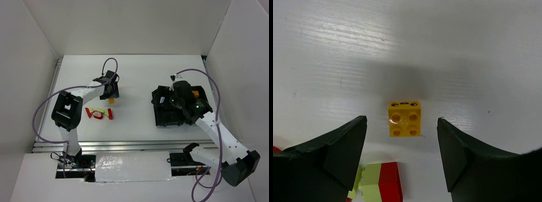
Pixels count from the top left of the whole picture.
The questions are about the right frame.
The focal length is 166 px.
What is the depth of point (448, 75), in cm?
16.6
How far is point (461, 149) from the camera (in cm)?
7.9
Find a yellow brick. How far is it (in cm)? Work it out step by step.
Location: (404, 119)
Opposite edges: (404, 101), (404, 136)
Apparent size = 136 - 101 = 35 px
True size ~ 3.6 cm
Depth = focal length * true size / apparent size = 166 * 3.6 / 35 = 17.1 cm
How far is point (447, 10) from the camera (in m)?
0.14
